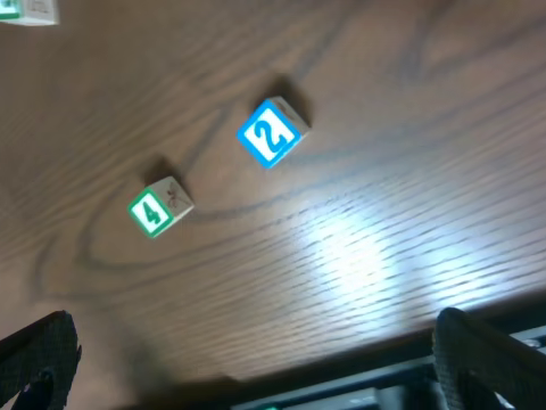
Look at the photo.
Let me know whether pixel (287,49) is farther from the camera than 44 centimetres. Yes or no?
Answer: No
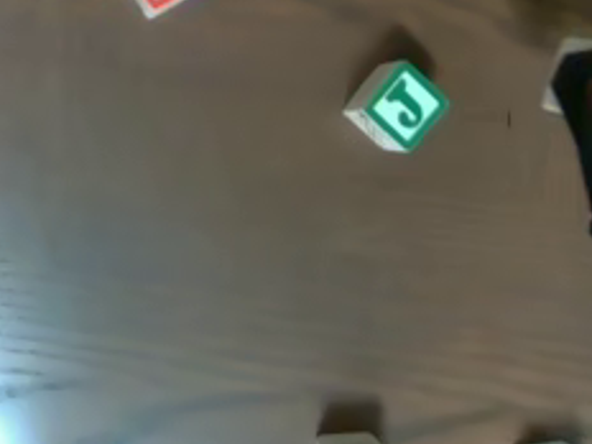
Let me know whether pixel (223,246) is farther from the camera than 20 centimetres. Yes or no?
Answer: Yes
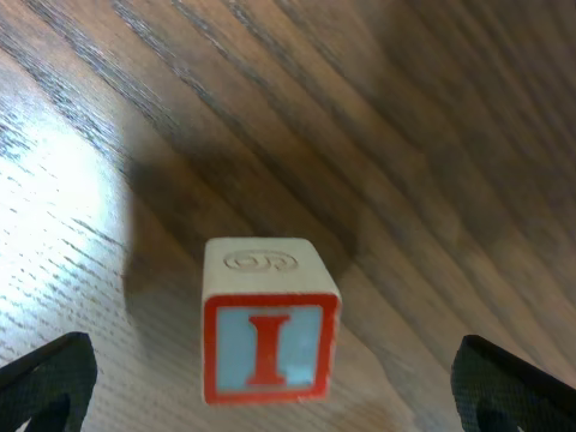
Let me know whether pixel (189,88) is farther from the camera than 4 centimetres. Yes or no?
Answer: Yes
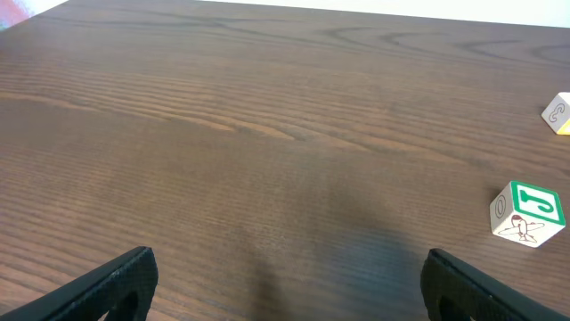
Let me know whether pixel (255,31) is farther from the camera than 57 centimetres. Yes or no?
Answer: No
